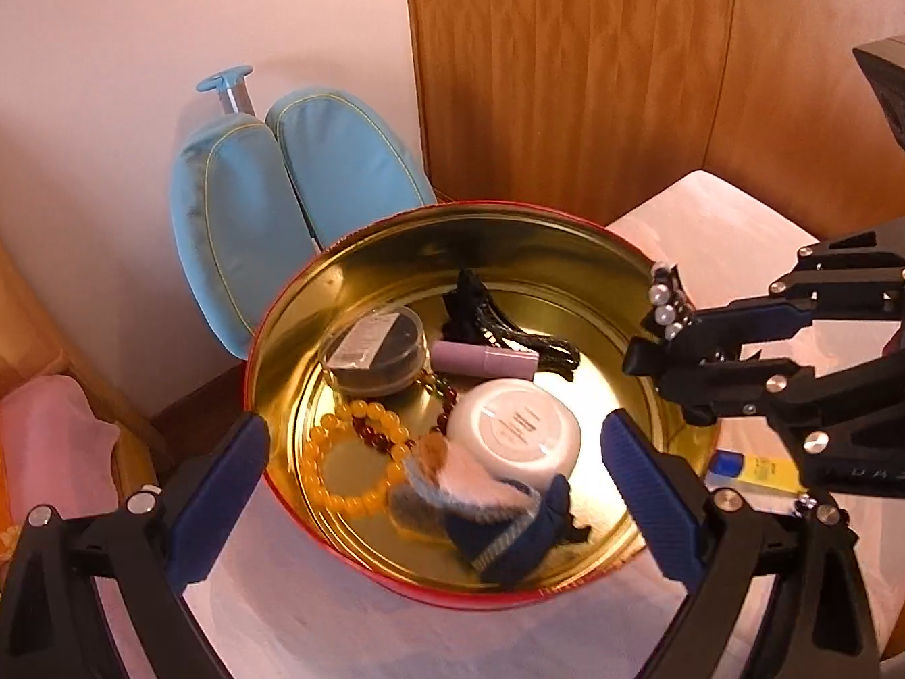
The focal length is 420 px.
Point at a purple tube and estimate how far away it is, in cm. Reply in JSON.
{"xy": [464, 359], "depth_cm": 28.3}
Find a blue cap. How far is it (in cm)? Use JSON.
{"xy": [727, 463], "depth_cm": 20.8}
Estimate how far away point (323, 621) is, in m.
0.180
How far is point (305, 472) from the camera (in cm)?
24.1
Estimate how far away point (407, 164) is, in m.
0.660
